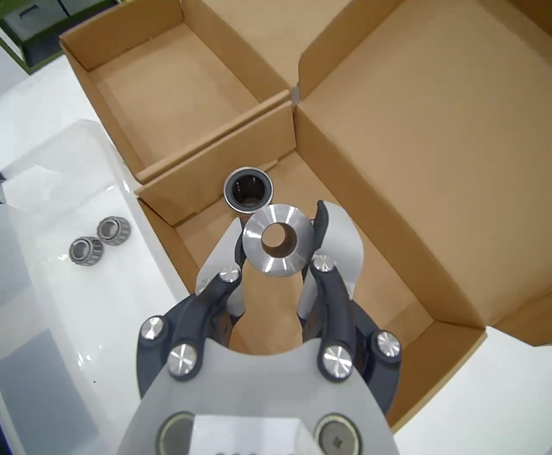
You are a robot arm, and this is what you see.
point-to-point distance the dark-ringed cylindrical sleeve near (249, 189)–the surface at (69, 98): 38 cm
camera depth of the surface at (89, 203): 28 cm
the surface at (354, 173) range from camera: 23 cm
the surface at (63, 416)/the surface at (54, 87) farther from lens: the surface at (54, 87)
